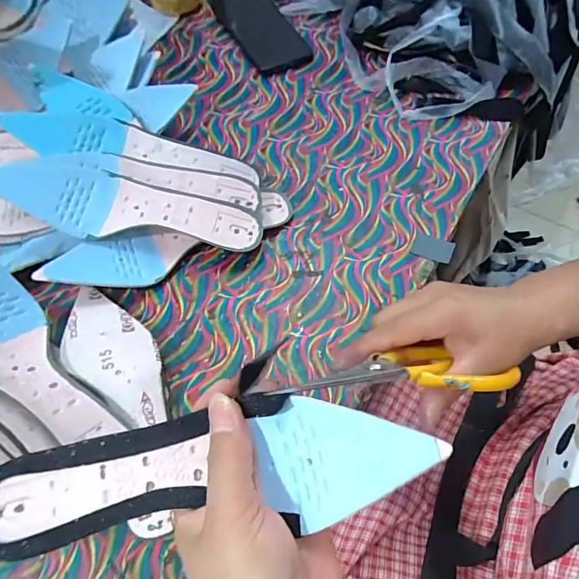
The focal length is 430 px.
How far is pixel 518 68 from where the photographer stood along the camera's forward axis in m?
0.577

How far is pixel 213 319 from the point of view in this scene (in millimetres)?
418

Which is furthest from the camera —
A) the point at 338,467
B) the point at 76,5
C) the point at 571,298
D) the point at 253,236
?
the point at 76,5

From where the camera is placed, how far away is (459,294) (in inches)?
11.32

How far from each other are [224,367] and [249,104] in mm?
346

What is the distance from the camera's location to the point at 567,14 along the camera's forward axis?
0.549 meters

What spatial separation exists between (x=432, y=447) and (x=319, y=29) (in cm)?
64.0

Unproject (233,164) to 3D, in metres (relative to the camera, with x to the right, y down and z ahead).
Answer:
(-0.056, -0.129, 0.492)

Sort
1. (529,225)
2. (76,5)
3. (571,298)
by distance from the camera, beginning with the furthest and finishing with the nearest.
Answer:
(529,225) > (76,5) > (571,298)

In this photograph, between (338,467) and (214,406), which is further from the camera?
(214,406)

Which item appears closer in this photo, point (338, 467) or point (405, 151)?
point (338, 467)

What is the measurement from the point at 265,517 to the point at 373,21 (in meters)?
0.619

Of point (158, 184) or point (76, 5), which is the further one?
point (76, 5)

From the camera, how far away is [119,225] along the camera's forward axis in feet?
1.455

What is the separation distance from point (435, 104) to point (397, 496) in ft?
1.494

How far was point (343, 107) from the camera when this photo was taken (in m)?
0.561

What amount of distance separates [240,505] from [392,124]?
1.593ft

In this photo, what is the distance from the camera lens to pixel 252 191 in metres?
0.460

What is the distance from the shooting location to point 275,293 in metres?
0.429

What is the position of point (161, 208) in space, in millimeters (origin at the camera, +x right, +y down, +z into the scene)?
(-118, -74, 445)

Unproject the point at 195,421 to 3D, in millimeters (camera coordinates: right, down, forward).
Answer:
(-49, 72, 233)

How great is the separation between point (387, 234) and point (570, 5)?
0.397m

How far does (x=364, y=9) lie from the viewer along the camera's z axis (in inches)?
24.12
